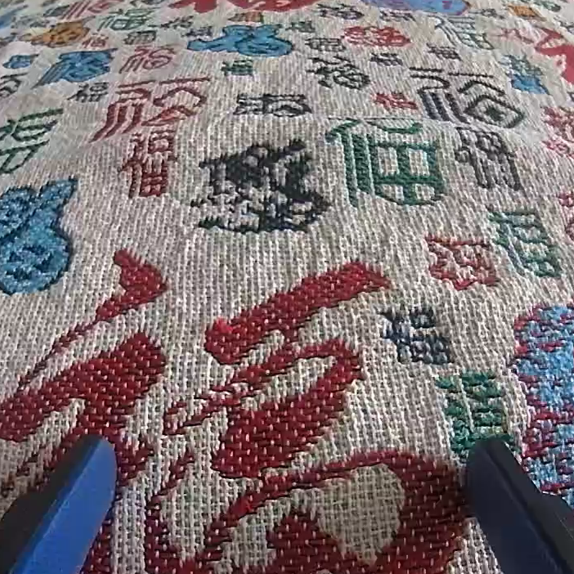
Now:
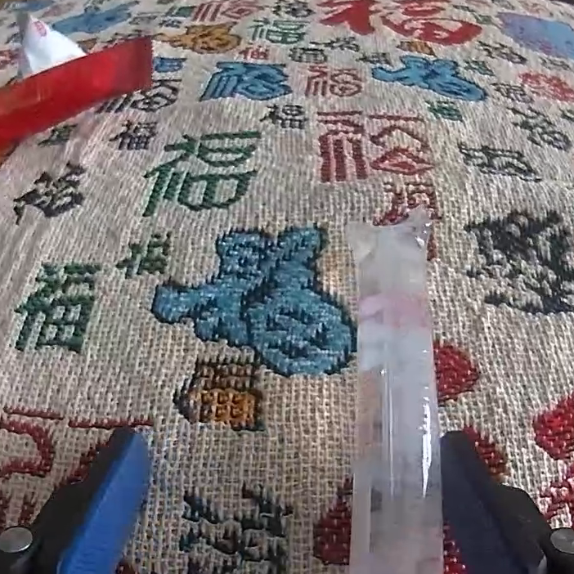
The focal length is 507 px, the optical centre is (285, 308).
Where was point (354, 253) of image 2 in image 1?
[94, 196]
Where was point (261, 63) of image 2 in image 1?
[97, 50]
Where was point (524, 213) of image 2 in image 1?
[265, 145]
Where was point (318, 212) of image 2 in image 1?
[73, 166]
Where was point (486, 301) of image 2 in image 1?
[199, 225]
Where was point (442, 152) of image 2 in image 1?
[217, 104]
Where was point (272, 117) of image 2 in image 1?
[79, 95]
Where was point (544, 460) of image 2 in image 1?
[207, 364]
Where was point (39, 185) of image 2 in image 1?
out of view
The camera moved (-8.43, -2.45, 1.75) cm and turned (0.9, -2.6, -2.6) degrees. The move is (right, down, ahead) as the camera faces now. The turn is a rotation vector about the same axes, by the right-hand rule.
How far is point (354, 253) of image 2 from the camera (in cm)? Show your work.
In image 1: (94, 196)
Lens distortion: too large to triangulate
Depth by eye ≈ 16.1 cm
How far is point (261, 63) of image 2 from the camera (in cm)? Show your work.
In image 1: (97, 50)
Lens distortion: too large to triangulate
Depth by eye ≈ 26.3 cm
